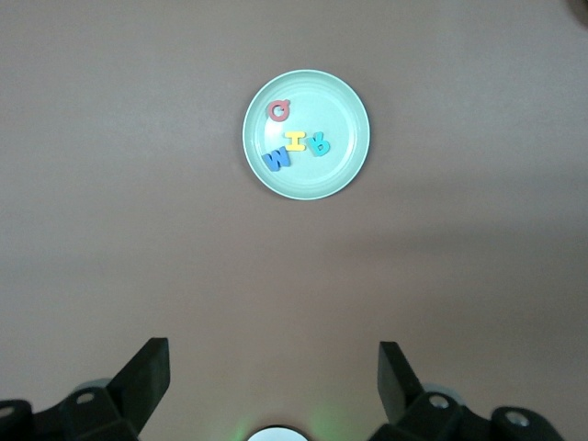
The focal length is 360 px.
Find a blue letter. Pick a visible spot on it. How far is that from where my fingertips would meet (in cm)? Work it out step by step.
Where the fingertips would meet: pixel (274, 359), depth: about 16.4 cm
Blue letter: pixel (277, 160), depth: about 57.8 cm
Ahead = object depth - fingertip depth = 57.8 - 16.4 = 41.4 cm
Right of the fingertips: about -2.2 cm
Down from the fingertips: about -16.6 cm
Total distance = sqrt(ahead^2 + right^2 + down^2) = sqrt(41.4^2 + (-2.2)^2 + (-16.6)^2) = 44.7 cm
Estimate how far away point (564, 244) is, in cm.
61.4
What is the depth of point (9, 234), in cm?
62.4
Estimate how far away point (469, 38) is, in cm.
54.5
